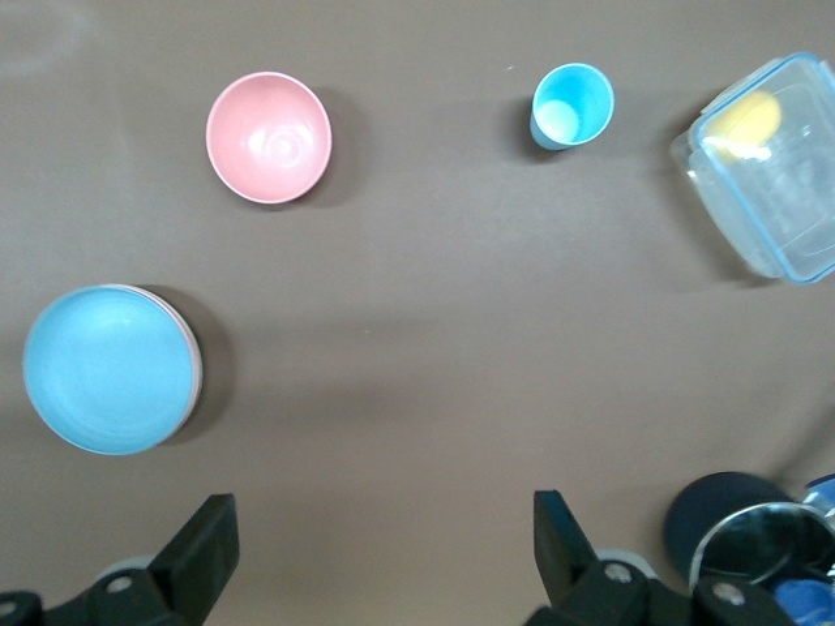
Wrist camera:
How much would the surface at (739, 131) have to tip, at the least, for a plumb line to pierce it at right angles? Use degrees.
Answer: 1
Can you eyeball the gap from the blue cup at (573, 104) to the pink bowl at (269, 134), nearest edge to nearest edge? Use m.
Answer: 0.219
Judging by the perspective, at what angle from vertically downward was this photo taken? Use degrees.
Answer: 6
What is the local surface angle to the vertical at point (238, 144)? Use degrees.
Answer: 65
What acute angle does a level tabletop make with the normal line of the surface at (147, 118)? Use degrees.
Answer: 90
